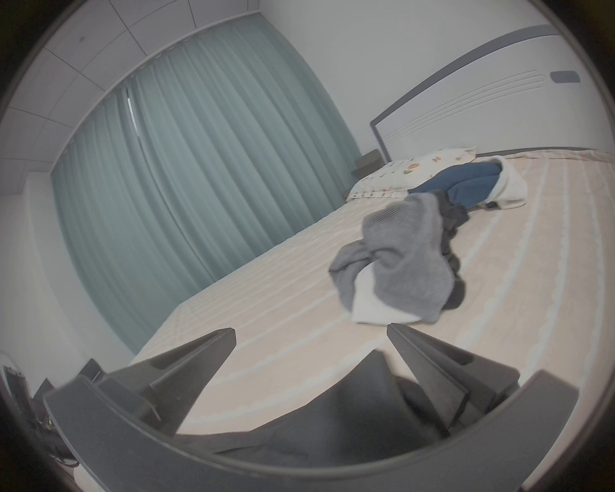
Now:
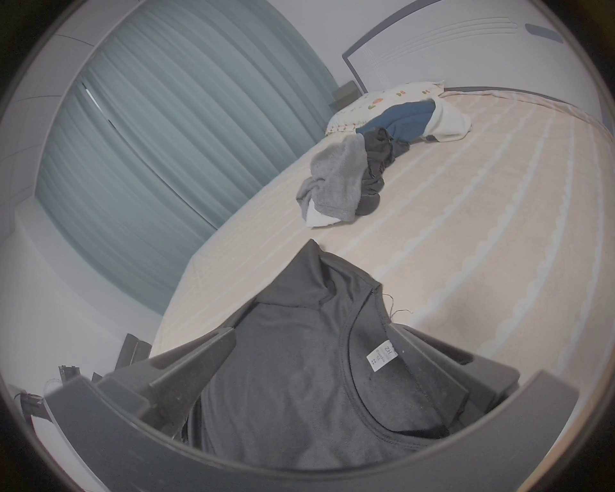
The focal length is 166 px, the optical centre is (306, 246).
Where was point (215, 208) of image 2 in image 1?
[217, 258]
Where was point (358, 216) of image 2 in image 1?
[441, 312]
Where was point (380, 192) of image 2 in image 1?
[460, 274]
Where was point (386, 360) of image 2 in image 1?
out of view
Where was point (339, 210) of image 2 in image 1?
[426, 305]
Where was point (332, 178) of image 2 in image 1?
[419, 251]
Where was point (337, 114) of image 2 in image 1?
[362, 180]
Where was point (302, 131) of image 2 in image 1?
[322, 195]
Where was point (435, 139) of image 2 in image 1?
[497, 206]
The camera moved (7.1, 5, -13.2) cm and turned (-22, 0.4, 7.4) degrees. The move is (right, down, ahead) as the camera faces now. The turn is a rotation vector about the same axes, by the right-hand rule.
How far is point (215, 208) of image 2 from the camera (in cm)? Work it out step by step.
Same point in image 1: (217, 258)
Lens distortion: too large to triangulate
Estimated depth ≈ 135.6 cm
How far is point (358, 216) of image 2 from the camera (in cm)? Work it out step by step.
Same point in image 1: (441, 312)
Lens distortion: too large to triangulate
Estimated depth ≈ 31.2 cm
